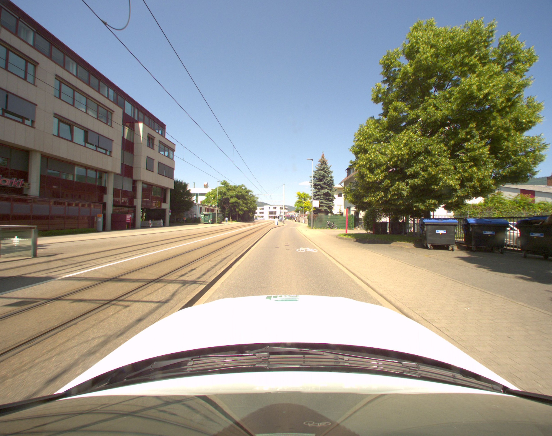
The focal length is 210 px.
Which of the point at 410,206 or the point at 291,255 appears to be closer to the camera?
the point at 291,255

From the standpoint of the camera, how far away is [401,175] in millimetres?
10784

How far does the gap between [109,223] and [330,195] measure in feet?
102

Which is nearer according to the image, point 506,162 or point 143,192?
point 506,162

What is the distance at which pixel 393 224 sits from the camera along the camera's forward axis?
54.2 ft

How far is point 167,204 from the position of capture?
124ft

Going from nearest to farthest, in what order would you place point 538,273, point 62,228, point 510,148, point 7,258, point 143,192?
point 538,273 < point 7,258 < point 510,148 < point 62,228 < point 143,192

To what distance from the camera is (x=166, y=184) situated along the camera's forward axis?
119 feet

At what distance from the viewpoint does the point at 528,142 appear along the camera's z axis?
800 cm

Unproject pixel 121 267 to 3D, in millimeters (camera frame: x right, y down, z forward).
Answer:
(-4368, 1365, 5680)

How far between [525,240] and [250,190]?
6294cm

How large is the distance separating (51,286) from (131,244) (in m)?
6.89

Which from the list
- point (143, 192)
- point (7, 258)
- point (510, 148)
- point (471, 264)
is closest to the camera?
point (471, 264)

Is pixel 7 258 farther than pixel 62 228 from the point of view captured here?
No

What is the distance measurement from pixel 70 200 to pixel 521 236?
3365cm

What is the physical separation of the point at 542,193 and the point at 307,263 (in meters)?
31.4

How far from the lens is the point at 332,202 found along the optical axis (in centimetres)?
3488

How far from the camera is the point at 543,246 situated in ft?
23.0

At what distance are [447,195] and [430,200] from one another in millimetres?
626

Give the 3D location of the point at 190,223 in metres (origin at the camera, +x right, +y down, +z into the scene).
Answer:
(-19.22, 1.37, 44.67)

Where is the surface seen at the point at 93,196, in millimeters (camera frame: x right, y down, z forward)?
(-21734, -2305, 24136)

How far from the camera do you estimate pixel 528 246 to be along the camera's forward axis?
7.47m

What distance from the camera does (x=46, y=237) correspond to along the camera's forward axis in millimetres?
16989
